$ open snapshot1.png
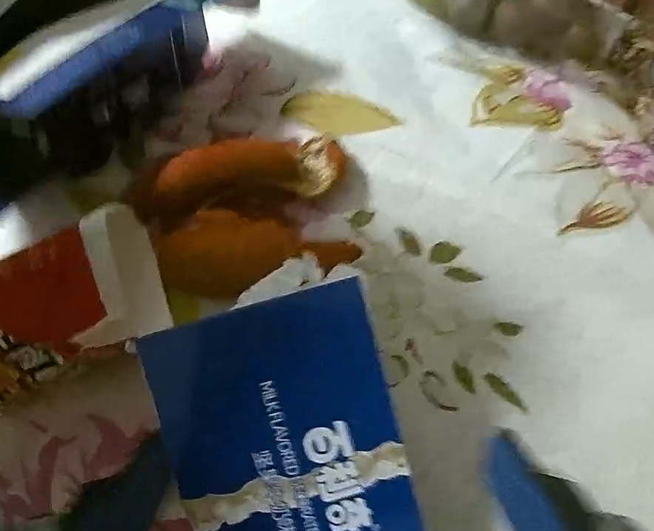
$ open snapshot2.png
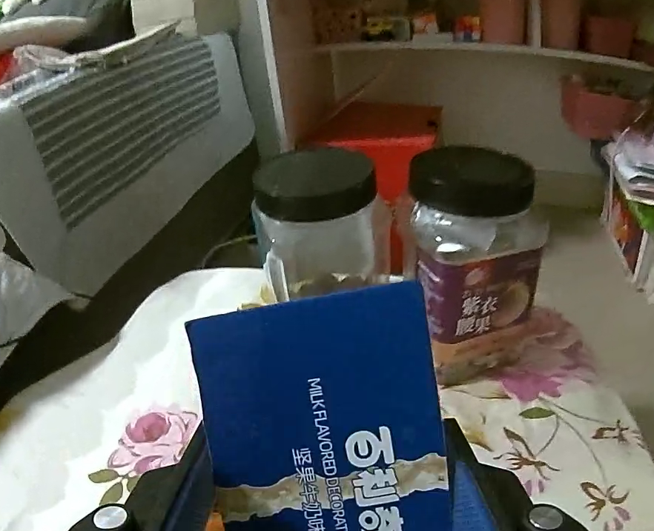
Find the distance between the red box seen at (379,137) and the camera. about 844 millimeters
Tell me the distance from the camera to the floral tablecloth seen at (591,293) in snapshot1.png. about 148 millimeters
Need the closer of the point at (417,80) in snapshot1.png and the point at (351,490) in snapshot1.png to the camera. the point at (351,490) in snapshot1.png
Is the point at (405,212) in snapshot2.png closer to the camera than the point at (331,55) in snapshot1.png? no
